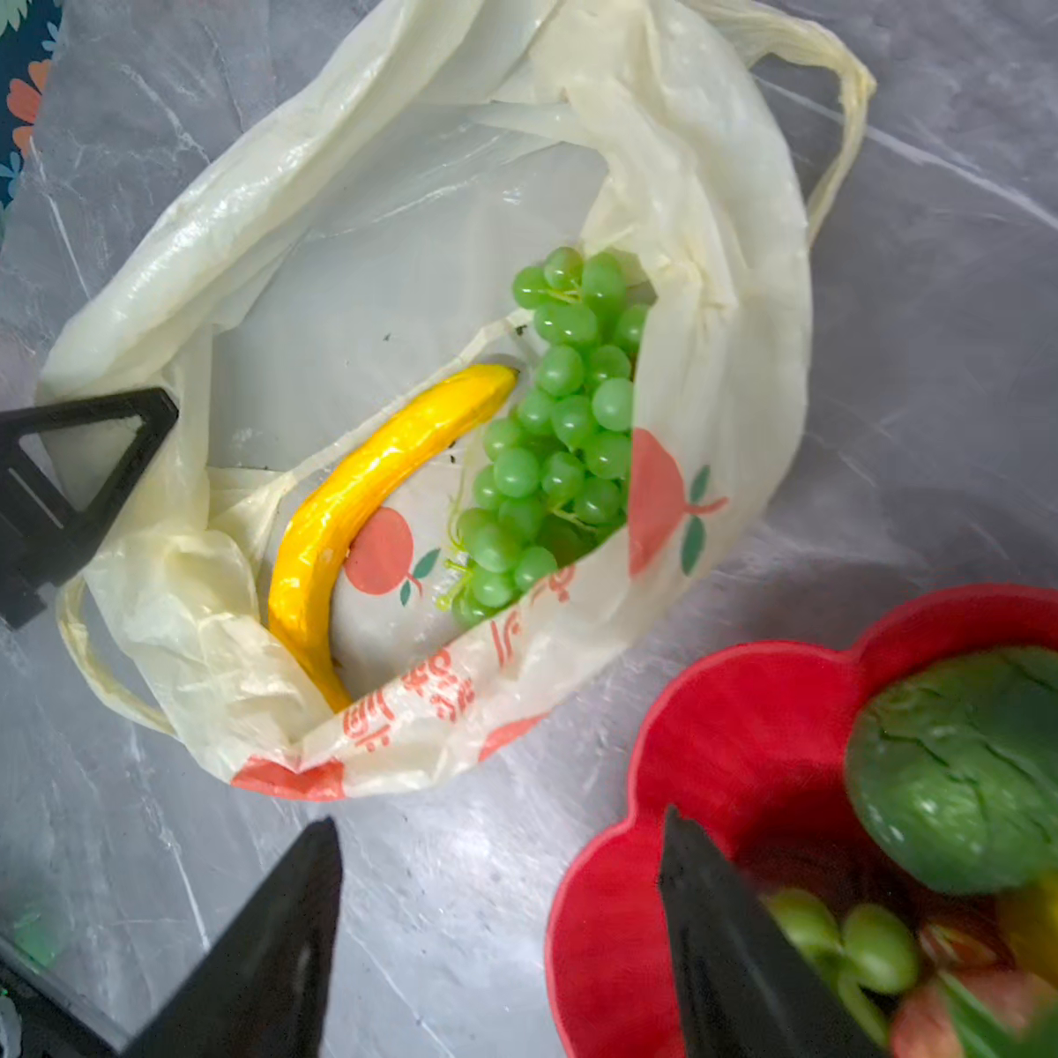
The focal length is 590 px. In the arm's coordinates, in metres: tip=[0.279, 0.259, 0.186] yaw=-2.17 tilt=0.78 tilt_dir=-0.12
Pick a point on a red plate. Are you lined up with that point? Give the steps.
Red plate: pixel (748, 725)
Where the gripper would land if lowered vertically: (635, 742)
Gap right in the picture ≈ 0.036 m
Gap up in the picture ≈ 0.004 m
Picture right, in the arm's axes = (cos(yaw), sin(yaw)) = (cos(-2.17), sin(-2.17)) = (-0.564, -0.826)
Picture up, in the arm's axes = (-sin(yaw), cos(yaw)) = (0.826, -0.564)
Move = gap right × picture right + gap up × picture up = 0.036 × (-0.564, -0.826) + 0.004 × (0.826, -0.564) = (-0.017, -0.032) m
New position = tip + move = (0.279, 0.259) + (-0.017, -0.032) = (0.262, 0.227) m
Length of the move = √((-0.017)² + (-0.032)²) = 0.036 m
Lined up (within 0.02 m)? 0.036 ≥ 0.02, so no
